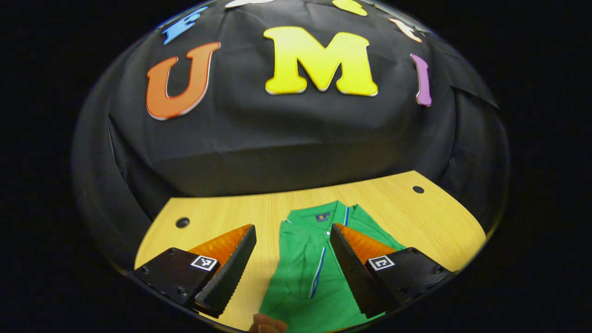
- the green knitted polo shirt at [319, 273] depth: 20.4cm
- camera-to-point at [369, 137] distance: 42.5cm
- depth reading for the point at [309, 237]: 28.9cm
- the point at [288, 98] distance from lens: 35.7cm
- range to the point at [349, 94]: 36.4cm
- the point at [215, 158] depth estimate: 39.6cm
- which farther the point at [323, 256] or the point at [387, 138]: the point at [387, 138]
- Euclidean the green knitted polo shirt at [319, 273]–the point at [288, 98]: 46.1cm
